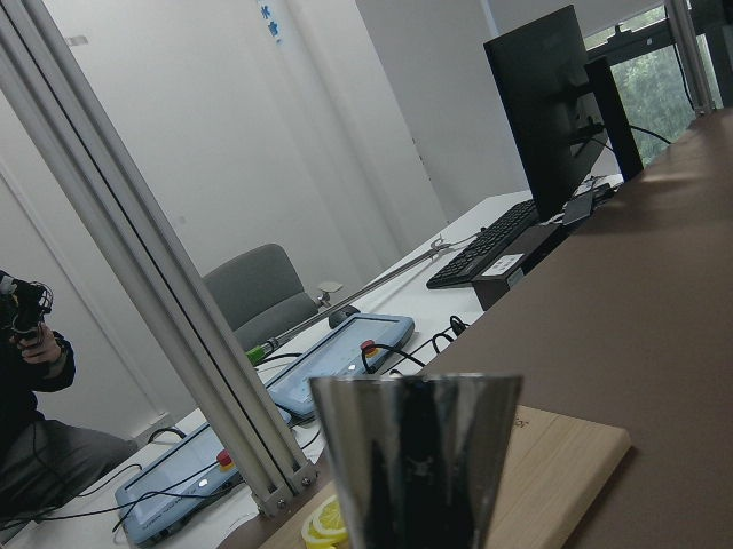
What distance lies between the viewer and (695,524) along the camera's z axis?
13.13 inches

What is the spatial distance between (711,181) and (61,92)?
723 millimetres

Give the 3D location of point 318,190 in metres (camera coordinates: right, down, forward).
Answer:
(-0.246, -0.447, 2.724)

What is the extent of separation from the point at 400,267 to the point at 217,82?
1623 millimetres

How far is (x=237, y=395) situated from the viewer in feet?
1.81

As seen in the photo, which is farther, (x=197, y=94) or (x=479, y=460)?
(x=197, y=94)

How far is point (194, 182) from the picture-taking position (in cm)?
245.5

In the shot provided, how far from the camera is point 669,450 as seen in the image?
389mm

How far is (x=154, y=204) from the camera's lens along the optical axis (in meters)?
0.51

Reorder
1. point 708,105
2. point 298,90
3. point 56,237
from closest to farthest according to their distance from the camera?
1. point 708,105
2. point 56,237
3. point 298,90

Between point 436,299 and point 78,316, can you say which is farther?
point 78,316

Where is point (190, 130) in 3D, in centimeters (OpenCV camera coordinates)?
(-81.0, -67.5, 244.7)

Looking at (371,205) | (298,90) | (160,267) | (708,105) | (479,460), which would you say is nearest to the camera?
(479,460)

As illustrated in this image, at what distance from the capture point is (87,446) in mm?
1254

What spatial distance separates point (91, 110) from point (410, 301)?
2.527 ft

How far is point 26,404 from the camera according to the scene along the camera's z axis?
120.8cm

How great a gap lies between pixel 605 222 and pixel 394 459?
70.1 cm

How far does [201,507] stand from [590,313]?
1.977 feet

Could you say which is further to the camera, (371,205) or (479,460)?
(371,205)

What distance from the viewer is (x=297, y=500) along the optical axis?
578 mm

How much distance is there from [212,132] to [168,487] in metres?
1.99

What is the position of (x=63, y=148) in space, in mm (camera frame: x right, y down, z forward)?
(-269, -115, 470)

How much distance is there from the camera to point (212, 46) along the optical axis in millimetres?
2488
